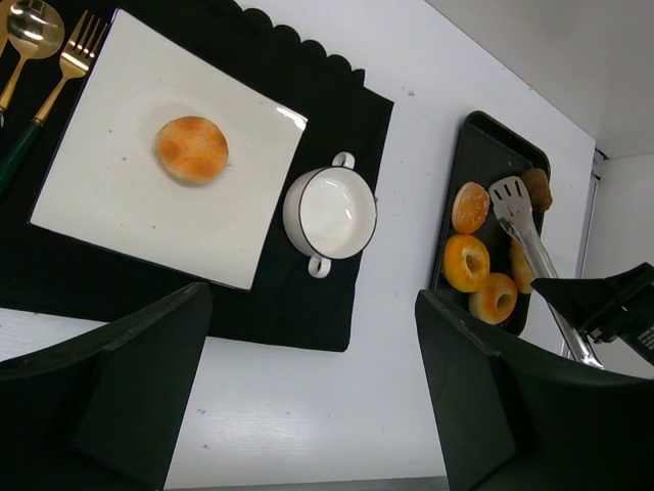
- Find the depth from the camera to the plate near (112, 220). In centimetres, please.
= 37.5
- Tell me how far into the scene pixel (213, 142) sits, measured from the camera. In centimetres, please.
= 39.1
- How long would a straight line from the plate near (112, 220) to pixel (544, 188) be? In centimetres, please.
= 64.6
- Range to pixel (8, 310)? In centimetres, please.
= 34.8
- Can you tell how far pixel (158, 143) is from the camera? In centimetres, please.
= 37.6
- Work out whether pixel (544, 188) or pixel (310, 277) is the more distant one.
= pixel (544, 188)
